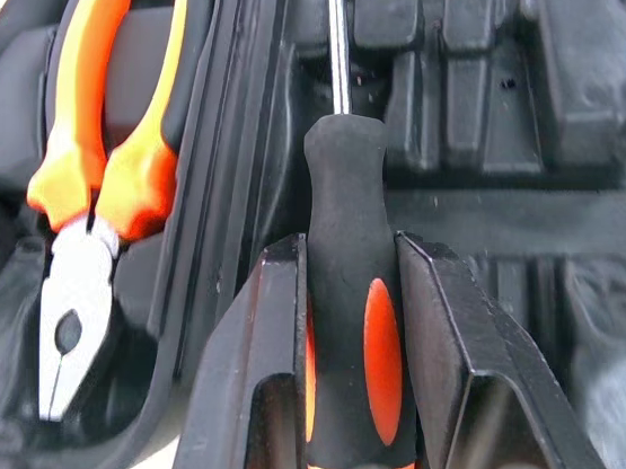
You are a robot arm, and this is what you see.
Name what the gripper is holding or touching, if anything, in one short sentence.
The gripper has a screwdriver's black and orange handle between its fingers.
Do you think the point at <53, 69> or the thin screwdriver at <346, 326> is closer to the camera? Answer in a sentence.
Out of the point at <53, 69> and the thin screwdriver at <346, 326>, closest to the camera is the thin screwdriver at <346, 326>.
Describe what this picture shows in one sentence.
A gripper's dark fingers are around a screwdriver handle above a black molded tool case, with orange-handled pliers lying to the left.
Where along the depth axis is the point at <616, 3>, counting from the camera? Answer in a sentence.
The point at <616, 3> has a depth from the camera of 10.2 centimeters.
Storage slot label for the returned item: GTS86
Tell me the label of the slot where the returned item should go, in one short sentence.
The returned item should go in the slot labeled GTS86.
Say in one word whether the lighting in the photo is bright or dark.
Bright
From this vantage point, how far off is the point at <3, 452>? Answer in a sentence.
From the viewpoint of this photo, the point at <3, 452> is 10.5 centimeters away.
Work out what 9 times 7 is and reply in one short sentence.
Nine times seven is 63.
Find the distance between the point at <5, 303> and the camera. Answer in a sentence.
Along the camera's viewing axis, the point at <5, 303> is 12.0 centimeters out.
